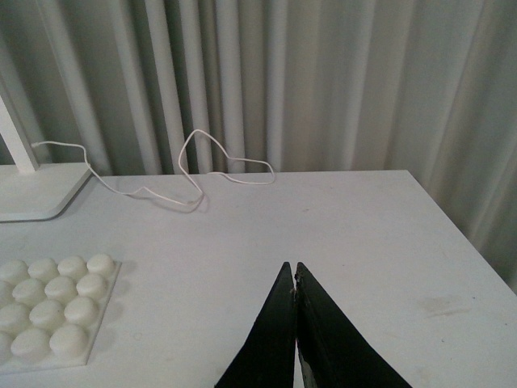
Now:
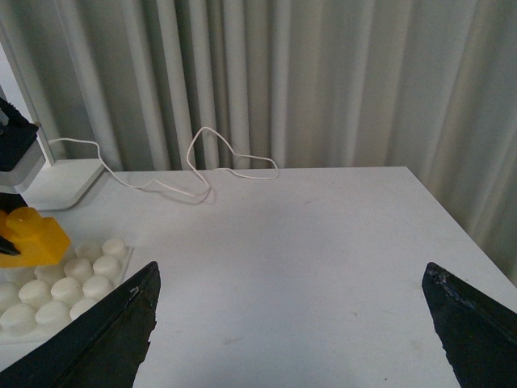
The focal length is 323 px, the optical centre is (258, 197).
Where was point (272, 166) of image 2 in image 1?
[268, 169]
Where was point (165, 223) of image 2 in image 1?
[155, 234]
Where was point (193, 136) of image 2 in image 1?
[185, 138]
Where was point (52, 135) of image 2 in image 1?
[35, 138]
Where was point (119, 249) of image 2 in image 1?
[105, 265]
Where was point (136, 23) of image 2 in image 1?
[122, 19]
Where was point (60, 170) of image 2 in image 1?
[44, 175]
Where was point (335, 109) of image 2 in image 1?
[334, 110]
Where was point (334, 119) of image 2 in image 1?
[332, 120]
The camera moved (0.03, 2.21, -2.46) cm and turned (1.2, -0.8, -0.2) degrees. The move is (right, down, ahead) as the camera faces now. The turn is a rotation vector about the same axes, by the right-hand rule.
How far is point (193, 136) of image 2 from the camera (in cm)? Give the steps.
In image 1: (185, 138)
Lens distortion: small
With the camera's turn undone = (185, 138) rotated by (-1.2, 0.8, 0.2) degrees = (190, 145)
Shift in y = 145 − 136 = 9 px, too small to triangulate
Depth by eye ≈ 61.4 cm
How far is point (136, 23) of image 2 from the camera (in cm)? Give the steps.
In image 1: (122, 19)
Lens distortion: small
With the camera's turn undone = (122, 19) rotated by (-1.2, 0.8, 0.2) degrees = (129, 28)
Shift in x = 129 − 136 = -7 px, too small to triangulate
Depth by eye ≈ 50.4 cm
